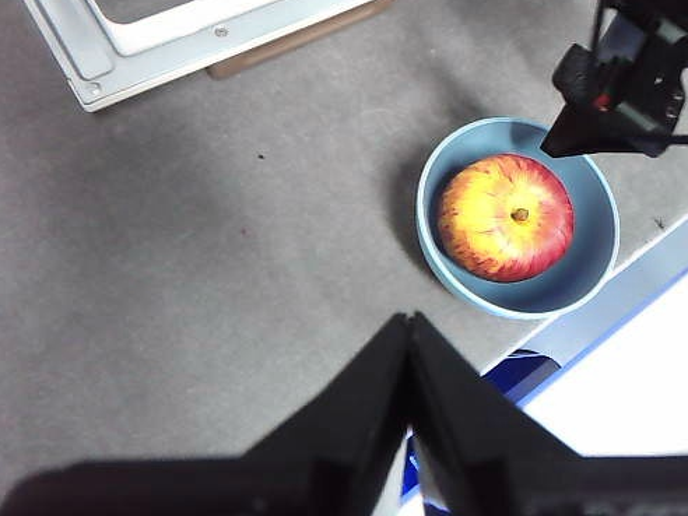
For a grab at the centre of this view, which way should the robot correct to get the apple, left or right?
right
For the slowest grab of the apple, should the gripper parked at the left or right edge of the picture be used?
left
